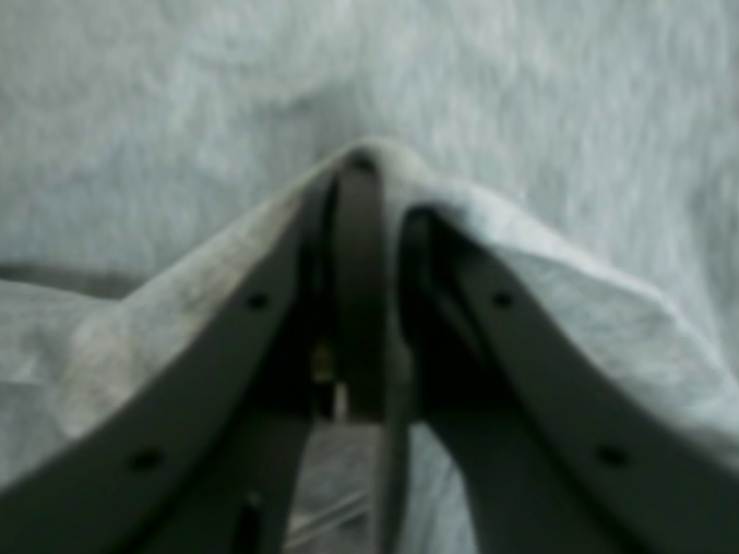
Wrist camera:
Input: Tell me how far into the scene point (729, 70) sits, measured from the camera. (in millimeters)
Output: 183 millimeters
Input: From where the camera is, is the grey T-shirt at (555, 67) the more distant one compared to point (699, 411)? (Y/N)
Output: Y
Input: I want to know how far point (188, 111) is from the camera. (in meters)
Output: 0.258 meters
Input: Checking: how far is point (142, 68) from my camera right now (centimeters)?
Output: 27.4 centimeters
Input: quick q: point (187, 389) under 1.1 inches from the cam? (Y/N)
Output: N
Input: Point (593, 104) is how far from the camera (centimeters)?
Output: 19.7 centimeters
